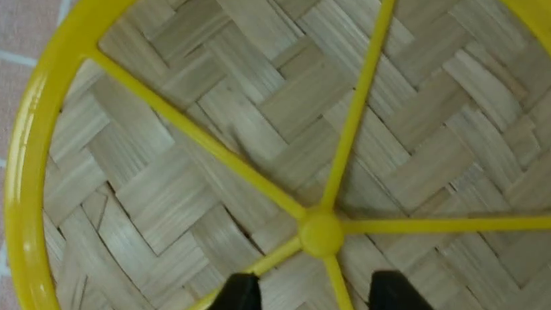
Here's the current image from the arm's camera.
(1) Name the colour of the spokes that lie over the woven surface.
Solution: The spokes are yellow.
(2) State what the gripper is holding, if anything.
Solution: Nothing
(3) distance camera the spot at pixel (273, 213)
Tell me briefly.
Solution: Estimated at 20.0 centimeters.
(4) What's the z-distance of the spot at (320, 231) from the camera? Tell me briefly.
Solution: Roughly 18.5 centimeters.
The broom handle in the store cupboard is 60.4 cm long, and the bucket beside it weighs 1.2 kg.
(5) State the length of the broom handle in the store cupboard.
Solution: The broom handle is 60.4 cm long.
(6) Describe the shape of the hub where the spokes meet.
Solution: The hub is round.
